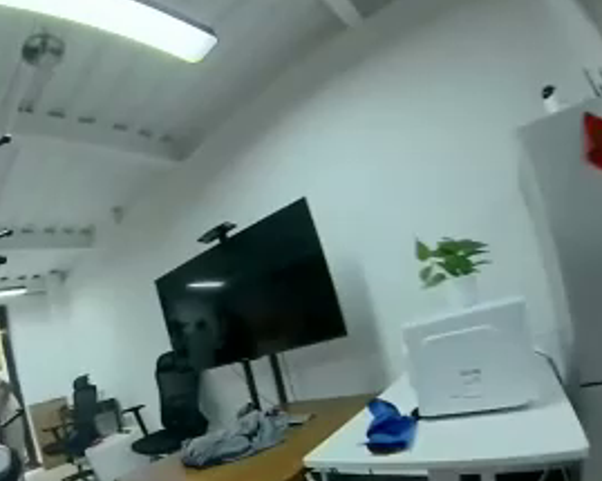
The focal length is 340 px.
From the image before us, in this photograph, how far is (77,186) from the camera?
2708 mm

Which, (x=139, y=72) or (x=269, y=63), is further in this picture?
(x=269, y=63)

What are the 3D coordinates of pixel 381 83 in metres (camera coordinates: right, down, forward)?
(0.461, -0.880, 1.951)

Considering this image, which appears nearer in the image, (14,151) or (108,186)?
(14,151)

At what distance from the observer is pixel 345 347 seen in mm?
1904

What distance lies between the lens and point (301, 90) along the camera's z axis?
223.6cm

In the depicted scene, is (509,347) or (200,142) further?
(200,142)

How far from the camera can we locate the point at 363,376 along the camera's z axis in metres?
1.82

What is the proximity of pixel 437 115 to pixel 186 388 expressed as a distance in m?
2.47

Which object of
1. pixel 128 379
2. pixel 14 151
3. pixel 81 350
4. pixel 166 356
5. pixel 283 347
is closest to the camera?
pixel 283 347

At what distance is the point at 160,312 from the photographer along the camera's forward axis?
2.82 metres

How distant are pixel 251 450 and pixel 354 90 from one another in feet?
6.40

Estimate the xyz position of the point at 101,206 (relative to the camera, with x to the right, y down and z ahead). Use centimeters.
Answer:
(-201.2, -44.7, 317.2)

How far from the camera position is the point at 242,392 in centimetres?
223.3

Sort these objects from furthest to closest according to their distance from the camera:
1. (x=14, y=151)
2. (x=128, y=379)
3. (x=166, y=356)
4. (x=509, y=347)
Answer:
(x=128, y=379) → (x=166, y=356) → (x=14, y=151) → (x=509, y=347)

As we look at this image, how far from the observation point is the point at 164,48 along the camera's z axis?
1.48 metres

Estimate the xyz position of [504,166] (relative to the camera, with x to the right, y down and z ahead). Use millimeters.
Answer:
(948, -378, 1582)

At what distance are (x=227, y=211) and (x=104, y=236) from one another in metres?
1.89

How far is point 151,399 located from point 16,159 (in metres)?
2.50

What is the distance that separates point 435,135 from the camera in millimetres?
1775

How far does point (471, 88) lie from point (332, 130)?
0.78 meters

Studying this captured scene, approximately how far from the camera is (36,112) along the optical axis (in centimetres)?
183.4

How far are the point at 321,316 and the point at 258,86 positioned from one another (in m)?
1.71
